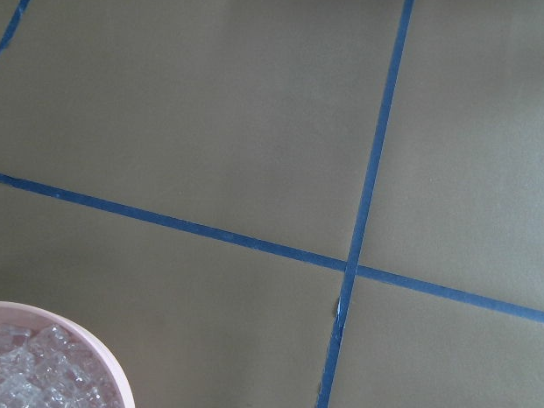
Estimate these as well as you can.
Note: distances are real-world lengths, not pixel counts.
From the spot at pixel [212, 123] to the spot at pixel [265, 189] it is 8.8 cm.
Measured in 3D, the distance from the spot at pixel [511, 107] to the spot at pixel [455, 221] is 14.3 cm.
The spot at pixel [129, 32] and the spot at pixel [322, 185] sit about 26.0 cm from each other.
The spot at pixel [511, 107] appears at a camera distance of 42.3 cm.
The estimated depth of the spot at pixel [322, 185] from the camera is 40.0 cm.
From the lens, the spot at pixel [455, 221] is about 39.5 cm away.
